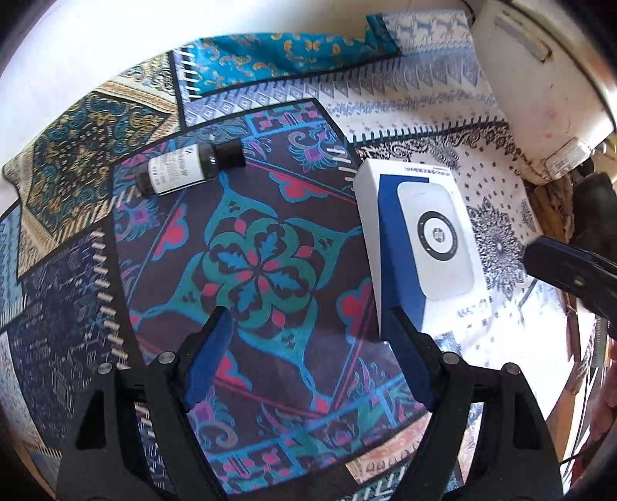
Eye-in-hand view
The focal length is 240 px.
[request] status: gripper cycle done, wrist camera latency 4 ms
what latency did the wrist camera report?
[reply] 4 ms
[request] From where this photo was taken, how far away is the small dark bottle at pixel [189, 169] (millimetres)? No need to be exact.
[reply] About 131 millimeters.
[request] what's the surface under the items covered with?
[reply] a patchwork-patterned cloth
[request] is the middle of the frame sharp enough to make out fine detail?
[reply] Yes, the middle of the frame is reasonably sharp and fine patterns are easy to make out.
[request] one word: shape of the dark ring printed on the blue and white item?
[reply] circle
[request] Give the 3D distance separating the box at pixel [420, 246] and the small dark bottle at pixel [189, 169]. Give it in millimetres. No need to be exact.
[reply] It's about 148 millimeters.
